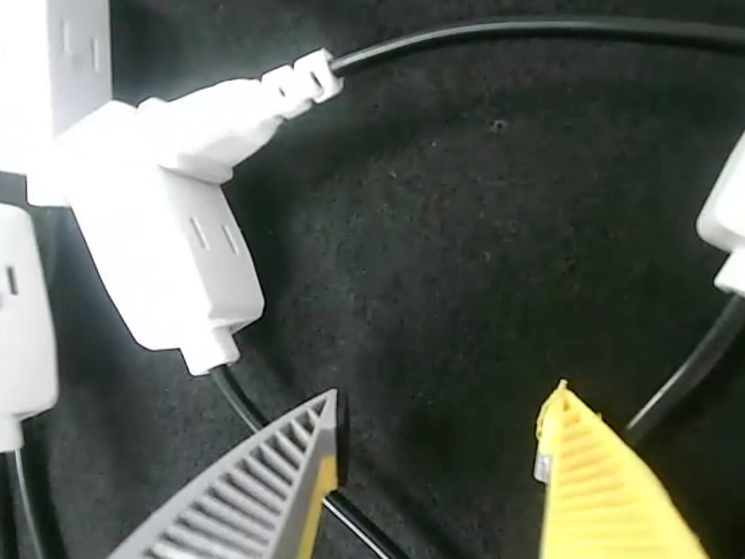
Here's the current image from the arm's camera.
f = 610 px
From the image, the width of the white outlet socket block at 160,229 is estimated at 30 millimetres.
The Euclidean distance from the white outlet socket block at 160,229 to the white plug at 7,350 measures 44 millimetres.
The maximum extent of the white outlet socket block at 160,229 is roughly 57 millimetres.
